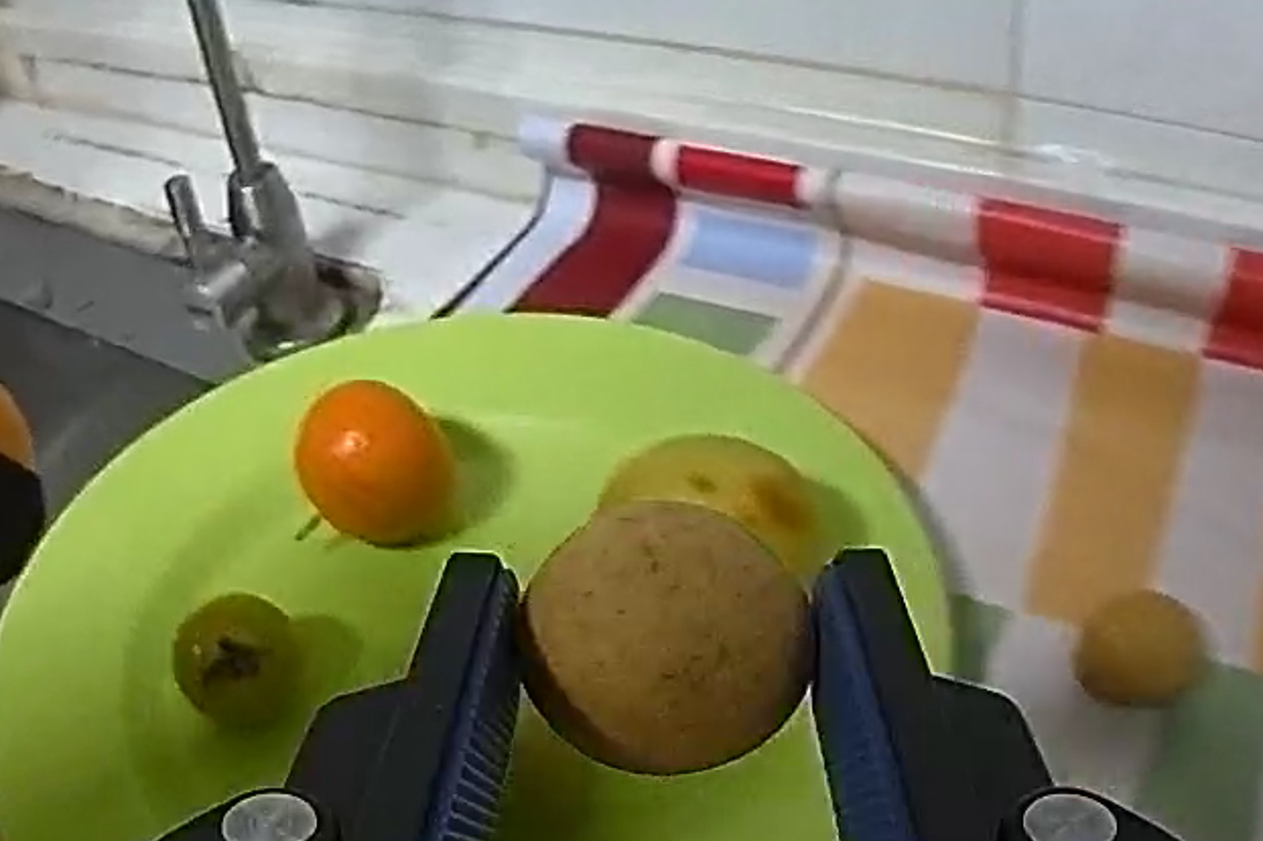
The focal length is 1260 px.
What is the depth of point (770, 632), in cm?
10.8
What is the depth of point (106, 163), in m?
0.510
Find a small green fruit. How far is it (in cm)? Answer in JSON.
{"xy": [232, 655], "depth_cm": 24.5}
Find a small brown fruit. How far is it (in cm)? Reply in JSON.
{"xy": [1142, 647], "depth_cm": 24.3}
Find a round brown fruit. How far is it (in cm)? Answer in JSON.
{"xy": [667, 638], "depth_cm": 10.6}
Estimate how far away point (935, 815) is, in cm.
7.6
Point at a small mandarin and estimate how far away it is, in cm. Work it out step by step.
Pixel: (374, 456)
Endpoints: (307, 408), (445, 527)
Size in the image = sqrt((445 - 307)^2 + (527 - 408)^2) = 182 px
Actual size ≈ 4.5 cm
Depth = focal length * actual size / size in the image = 1260 * 4.5 / 182 = 31.2 cm
